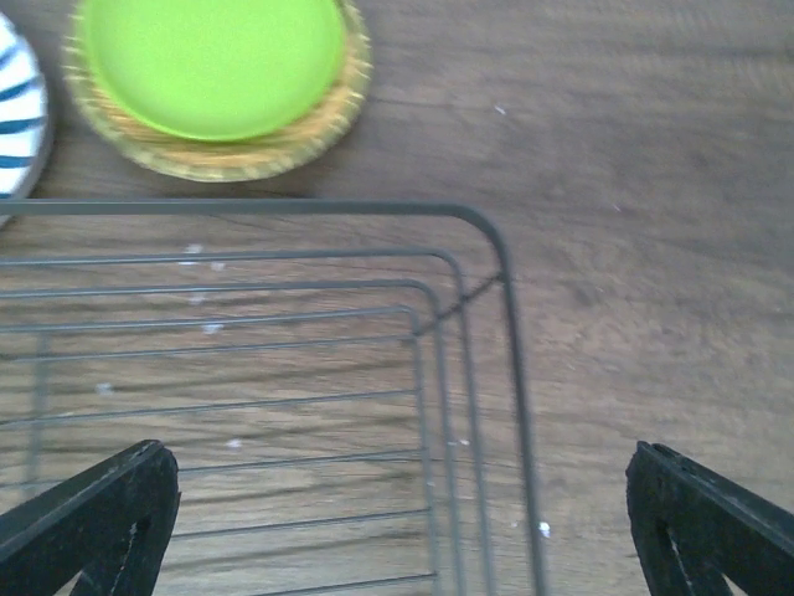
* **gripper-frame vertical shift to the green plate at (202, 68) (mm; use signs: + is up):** 74
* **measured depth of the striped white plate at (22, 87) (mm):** 281
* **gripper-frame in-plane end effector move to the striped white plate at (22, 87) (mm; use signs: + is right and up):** -222, 64
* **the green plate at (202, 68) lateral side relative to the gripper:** left
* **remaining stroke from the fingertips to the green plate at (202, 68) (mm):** 254
